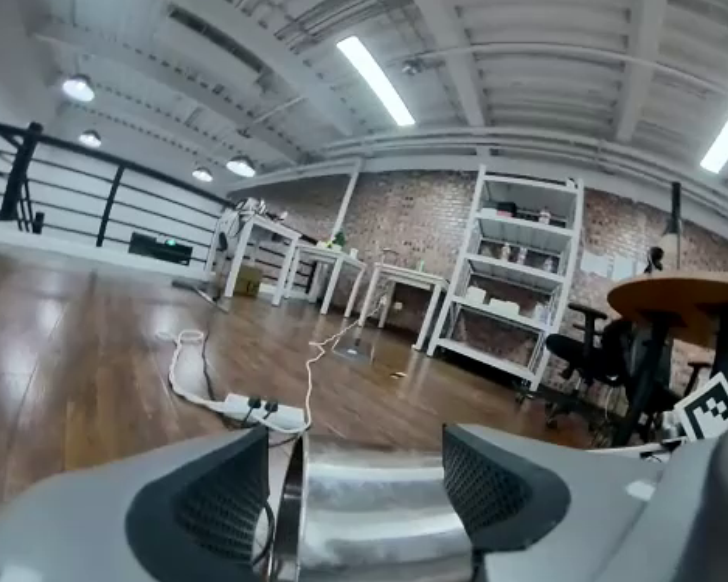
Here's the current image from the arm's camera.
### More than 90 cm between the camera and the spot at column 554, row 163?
yes

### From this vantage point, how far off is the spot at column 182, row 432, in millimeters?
338 mm

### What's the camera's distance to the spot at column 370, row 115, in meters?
3.135 m

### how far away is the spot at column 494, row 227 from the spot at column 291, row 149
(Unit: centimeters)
425.2 cm

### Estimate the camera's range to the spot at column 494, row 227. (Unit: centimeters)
222.3 cm

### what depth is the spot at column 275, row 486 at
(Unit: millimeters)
312 mm

